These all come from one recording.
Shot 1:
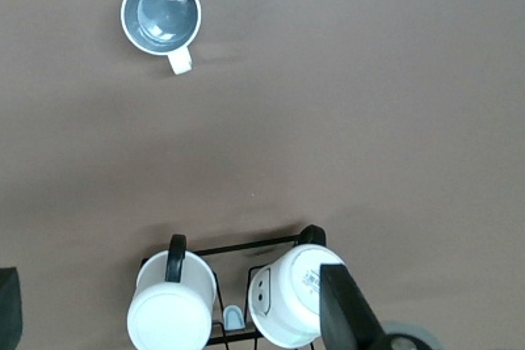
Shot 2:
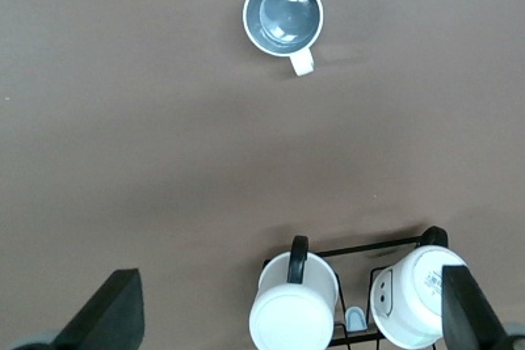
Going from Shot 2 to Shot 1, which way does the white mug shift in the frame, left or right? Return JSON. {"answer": "left"}
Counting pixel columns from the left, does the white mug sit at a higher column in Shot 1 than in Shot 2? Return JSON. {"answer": "no"}
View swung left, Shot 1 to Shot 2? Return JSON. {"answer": "yes"}
